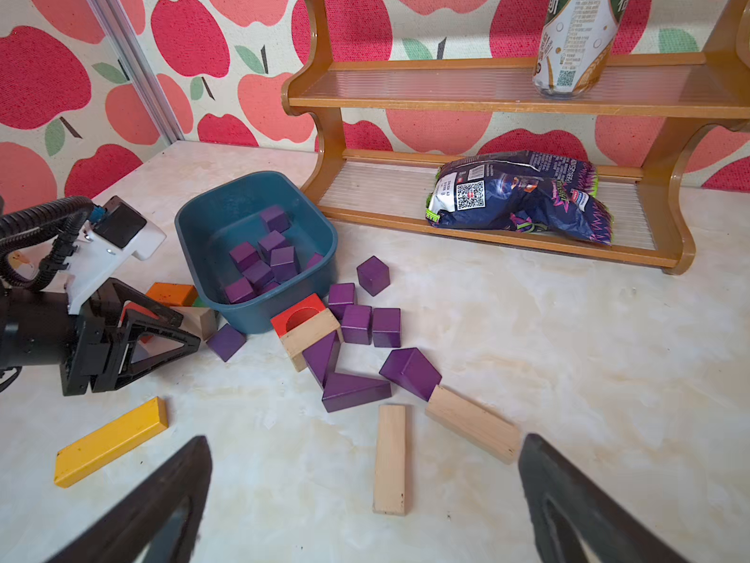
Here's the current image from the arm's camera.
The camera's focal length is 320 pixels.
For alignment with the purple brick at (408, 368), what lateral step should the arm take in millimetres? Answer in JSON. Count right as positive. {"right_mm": 43}
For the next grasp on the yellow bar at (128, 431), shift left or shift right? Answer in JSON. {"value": "left"}
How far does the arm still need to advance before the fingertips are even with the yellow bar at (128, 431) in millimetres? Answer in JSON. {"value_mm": 142}
